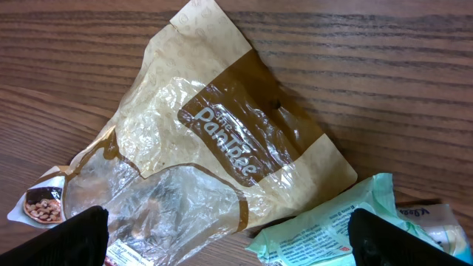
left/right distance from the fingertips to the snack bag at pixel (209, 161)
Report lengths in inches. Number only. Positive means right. -0.7
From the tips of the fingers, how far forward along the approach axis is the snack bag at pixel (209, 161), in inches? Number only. 2.6
